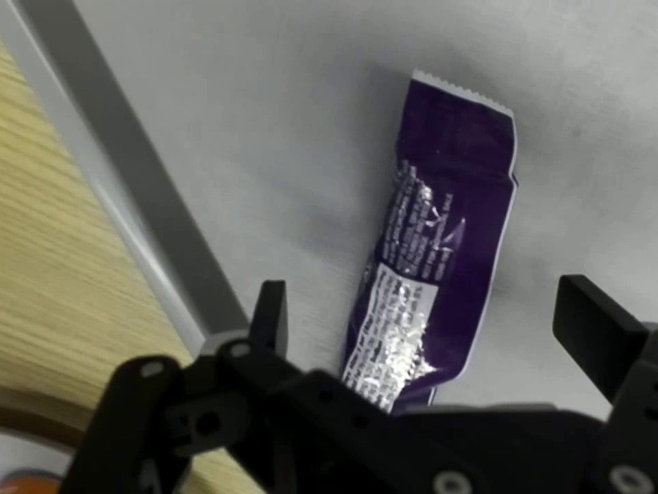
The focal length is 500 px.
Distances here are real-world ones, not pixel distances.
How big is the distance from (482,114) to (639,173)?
0.207 ft

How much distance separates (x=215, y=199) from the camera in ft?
0.60

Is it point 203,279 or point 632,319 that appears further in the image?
point 203,279

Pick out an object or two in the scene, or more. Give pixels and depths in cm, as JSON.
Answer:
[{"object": "grey tray", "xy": [624, 157], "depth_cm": 16.6}, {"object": "purple wrapped bar", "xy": [467, 219], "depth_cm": 15.4}]

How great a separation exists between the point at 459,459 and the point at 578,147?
127 millimetres

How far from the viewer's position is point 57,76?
0.498 ft

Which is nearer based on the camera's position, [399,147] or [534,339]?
[399,147]

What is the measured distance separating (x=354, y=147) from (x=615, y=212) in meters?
0.09

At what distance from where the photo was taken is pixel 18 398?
0.22m

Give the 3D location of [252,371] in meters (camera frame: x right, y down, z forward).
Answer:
(-0.016, 0.027, 0.108)

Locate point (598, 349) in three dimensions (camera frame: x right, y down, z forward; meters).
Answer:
(0.073, 0.028, 0.136)

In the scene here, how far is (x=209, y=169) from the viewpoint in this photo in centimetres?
17.9

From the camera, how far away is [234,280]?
0.19m

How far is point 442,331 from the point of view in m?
0.17

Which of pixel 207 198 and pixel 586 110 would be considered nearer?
pixel 586 110

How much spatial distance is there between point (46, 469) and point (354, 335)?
0.15 metres

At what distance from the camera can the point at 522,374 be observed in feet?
0.65

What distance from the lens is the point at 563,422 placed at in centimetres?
9.5
